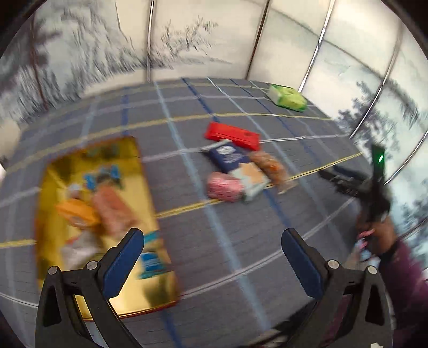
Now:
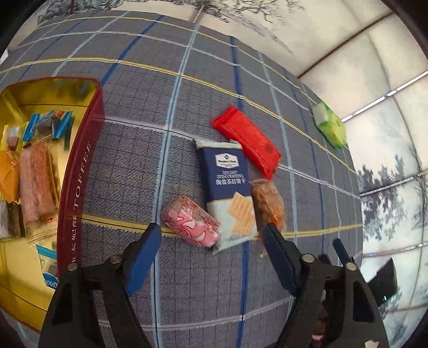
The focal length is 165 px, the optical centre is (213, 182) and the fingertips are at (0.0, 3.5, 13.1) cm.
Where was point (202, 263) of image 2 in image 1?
[246, 210]
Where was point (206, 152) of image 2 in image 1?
[212, 151]
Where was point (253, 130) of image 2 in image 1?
[232, 129]
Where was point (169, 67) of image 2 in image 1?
[159, 117]
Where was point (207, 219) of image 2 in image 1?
[232, 178]
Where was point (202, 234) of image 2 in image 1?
[234, 186]
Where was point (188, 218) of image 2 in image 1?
[222, 180]
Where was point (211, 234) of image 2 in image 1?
[238, 184]
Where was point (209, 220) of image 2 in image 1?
[233, 178]
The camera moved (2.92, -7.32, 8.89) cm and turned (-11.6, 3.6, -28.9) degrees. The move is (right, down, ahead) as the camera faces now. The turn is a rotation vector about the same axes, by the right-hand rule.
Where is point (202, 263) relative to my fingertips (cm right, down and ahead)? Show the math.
Match in image 1: (246, 210)
Lens distortion: small
With the camera's turn undone = (246, 210) rotated by (11.6, -3.6, 28.9) degrees = (226, 187)
Shift in y = 187 − 263 = -76 px
Pixels from centre = 187 − 182 = 5 px
Depth = (focal length × move down − pixels from centre × move ahead) / shift = (165 × (-7.32) − 5 × 8.89) / (-76) = (-1207.8 − 44.45) / (-76) = -1252.25 / (-76) = 16.5 cm
Right of the camera ≈ -1.1 cm
Down from the camera ≈ 8.9 cm
From the fingertips = (right, down, depth) − fingertips = (-1.1, 8.9, 16.5) − (0.0, 3.5, 13.1) = (-1.1, 5.4, 3.4) cm
Would the fingertips close on that exact spot? no
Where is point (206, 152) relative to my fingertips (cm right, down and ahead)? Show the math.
Match in image 1: (212, 151)
Lens distortion: small
With the camera's turn undone = (212, 151) rotated by (11.6, -3.6, 28.9) degrees = (226, 117)
Shift in y = 117 − 152 = -35 px
Pixels from centre = 117 − 182 = -65 px
Depth = (focal length × move down − pixels from centre × move ahead) / shift = (165 × (-7.32) − (-65) × 8.89) / (-35) = (-1207.8 − (-577.85)) / (-35) = -629.95 / (-35) = 18.0 cm
Right of the camera = (x − centre x) × depth / focal length = (206 − 213) × 18.0 / 165 = -0.8 cm
Down from the camera = (y − centre y) × depth / focal length = (152 − 182) × 18.0 / 165 = -3.3 cm
From the fingertips = (right, down, depth) − fingertips = (-0.8, -3.3, 18.0) − (0.0, 3.5, 13.1) = (-0.8, -6.8, 4.9) cm
Would the fingertips close on that exact spot? no
